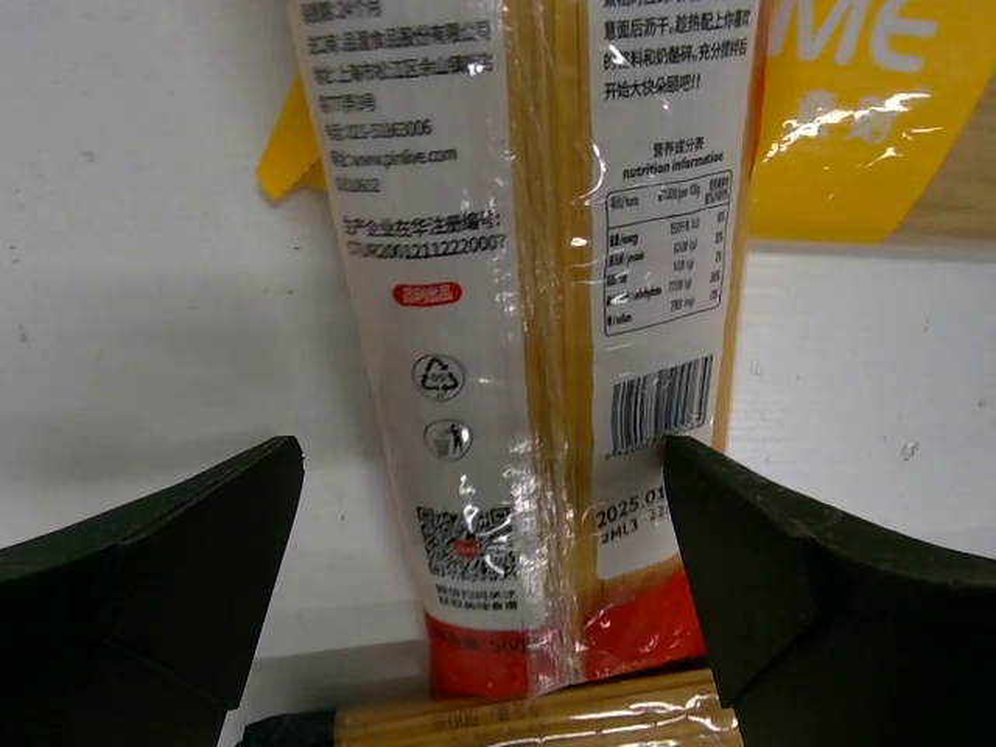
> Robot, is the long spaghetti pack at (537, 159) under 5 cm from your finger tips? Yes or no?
No
